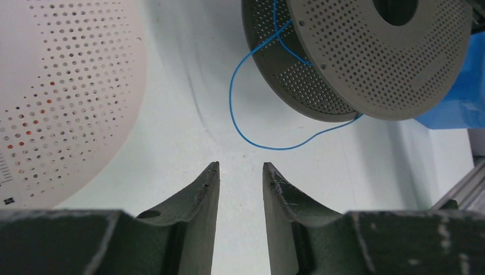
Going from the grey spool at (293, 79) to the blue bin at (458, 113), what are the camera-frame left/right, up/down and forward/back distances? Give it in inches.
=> right by 11.7, down by 0.5, forward by 6.5
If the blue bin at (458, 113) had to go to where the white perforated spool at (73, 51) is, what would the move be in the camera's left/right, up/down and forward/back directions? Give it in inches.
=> left by 17.4, up by 0.4, back by 9.6
